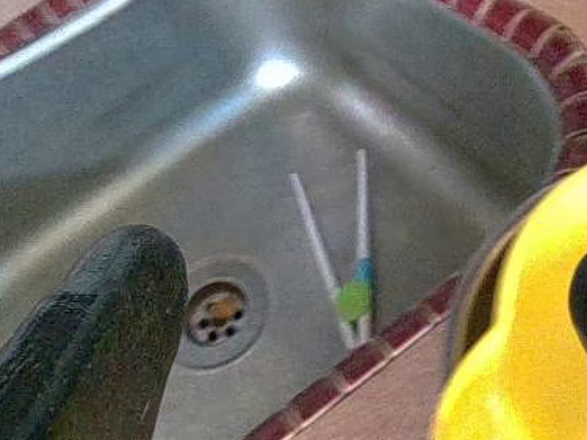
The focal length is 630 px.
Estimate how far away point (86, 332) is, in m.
0.072
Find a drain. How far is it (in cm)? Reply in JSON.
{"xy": [229, 295], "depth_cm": 44.8}
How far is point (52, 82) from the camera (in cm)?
42.5
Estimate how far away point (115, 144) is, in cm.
48.9
